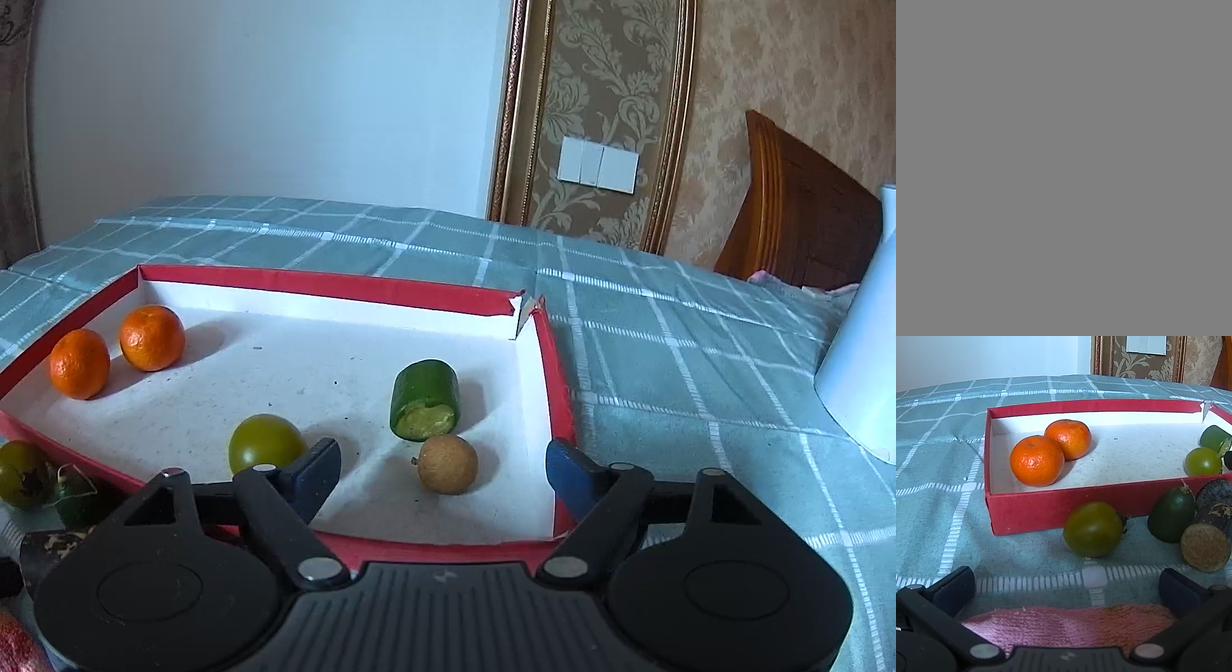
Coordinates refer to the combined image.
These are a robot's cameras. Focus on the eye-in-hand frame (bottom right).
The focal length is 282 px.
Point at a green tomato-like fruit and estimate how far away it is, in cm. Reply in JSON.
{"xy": [1093, 529], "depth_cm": 15.7}
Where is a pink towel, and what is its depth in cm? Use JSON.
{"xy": [1075, 626], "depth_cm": 11.6}
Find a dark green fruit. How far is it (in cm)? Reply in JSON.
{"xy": [1173, 513], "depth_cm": 17.2}
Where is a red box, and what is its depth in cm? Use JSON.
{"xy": [1038, 513], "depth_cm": 18.0}
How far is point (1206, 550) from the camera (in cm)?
14.8
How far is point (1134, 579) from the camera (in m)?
0.155
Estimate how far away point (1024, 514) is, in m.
0.178
